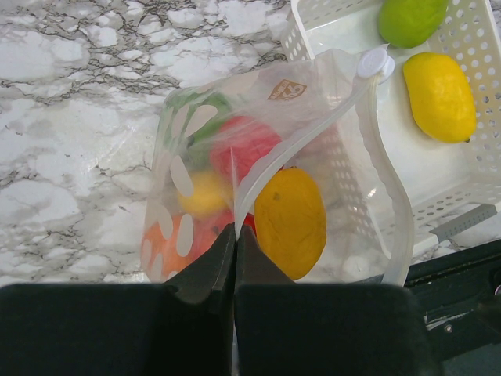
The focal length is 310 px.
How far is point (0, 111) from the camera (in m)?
0.33
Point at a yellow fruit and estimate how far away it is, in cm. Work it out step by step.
Location: (442, 102)
Endpoints: (431, 52), (451, 142)
Size in pixels = √((451 − 431)² + (142 − 52)²) = 92 px
Real size ≈ 11.1 cm
Depth = focal length × real size / size in pixels = 310 × 11.1 / 92 = 37.4 cm
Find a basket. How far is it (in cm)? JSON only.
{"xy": [451, 182], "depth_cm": 42.1}
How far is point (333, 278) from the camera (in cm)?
40.8
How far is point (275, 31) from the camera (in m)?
0.37
